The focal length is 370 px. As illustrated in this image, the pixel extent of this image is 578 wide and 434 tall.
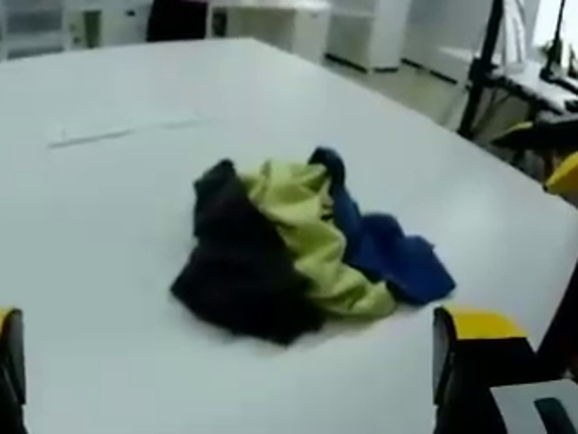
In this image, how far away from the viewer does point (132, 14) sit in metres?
1.961

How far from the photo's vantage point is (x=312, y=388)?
0.252 m

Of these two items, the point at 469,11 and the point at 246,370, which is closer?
the point at 246,370

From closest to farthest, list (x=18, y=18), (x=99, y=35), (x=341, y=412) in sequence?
(x=341, y=412) → (x=18, y=18) → (x=99, y=35)

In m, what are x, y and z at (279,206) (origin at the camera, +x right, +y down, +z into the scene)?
(-0.008, -0.009, 0.315)

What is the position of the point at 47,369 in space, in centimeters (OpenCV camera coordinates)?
(-16.9, 12.2, 21.2)

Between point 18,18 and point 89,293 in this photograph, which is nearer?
point 89,293

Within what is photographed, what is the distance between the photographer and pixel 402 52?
417.3cm

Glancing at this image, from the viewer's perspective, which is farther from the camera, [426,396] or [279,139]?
[279,139]

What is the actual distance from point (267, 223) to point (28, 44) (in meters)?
2.242

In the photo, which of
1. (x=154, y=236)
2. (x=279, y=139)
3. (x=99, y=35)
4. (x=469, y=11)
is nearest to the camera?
(x=154, y=236)

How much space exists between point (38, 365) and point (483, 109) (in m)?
1.050

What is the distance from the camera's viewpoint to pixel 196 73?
791 mm

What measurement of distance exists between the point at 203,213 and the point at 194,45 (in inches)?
35.09

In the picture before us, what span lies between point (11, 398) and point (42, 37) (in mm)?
2380

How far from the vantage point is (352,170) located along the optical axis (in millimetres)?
529

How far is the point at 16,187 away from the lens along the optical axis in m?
0.362

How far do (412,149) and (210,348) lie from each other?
50.1cm

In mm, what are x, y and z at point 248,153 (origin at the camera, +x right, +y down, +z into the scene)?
(-58, -92, 521)

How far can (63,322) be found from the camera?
0.249 meters

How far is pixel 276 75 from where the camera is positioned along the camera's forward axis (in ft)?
2.803

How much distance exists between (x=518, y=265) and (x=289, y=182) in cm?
31.9

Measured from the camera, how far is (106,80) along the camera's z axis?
68.6 centimetres
